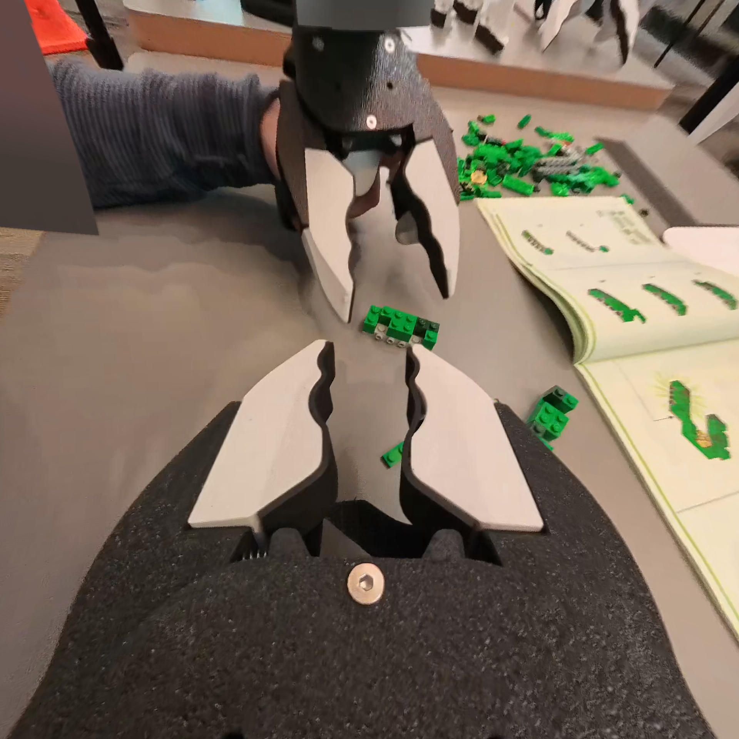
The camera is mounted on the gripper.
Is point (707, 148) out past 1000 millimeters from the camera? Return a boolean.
true
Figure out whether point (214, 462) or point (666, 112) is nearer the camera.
point (214, 462)
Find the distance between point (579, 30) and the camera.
about 548 millimeters
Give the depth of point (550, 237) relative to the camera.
about 295 millimeters
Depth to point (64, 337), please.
about 181 millimeters
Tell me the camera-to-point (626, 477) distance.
about 190 millimeters
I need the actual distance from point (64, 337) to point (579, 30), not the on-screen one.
about 878 millimeters
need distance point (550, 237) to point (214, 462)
about 338 millimeters
